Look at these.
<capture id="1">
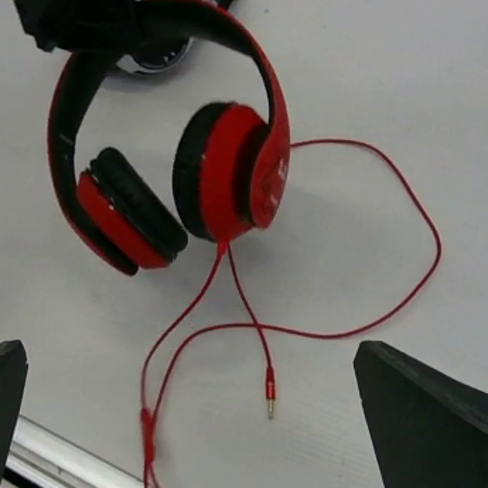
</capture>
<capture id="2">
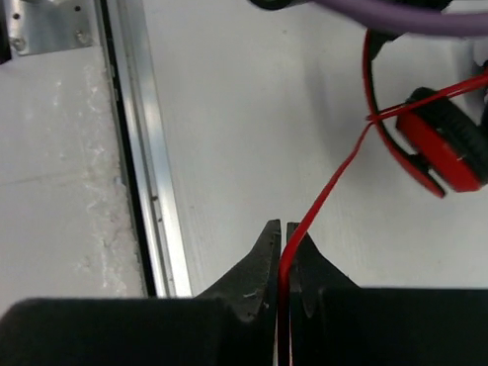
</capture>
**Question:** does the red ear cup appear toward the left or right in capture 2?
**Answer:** Right.

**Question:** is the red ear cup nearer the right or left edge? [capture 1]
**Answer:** Left.

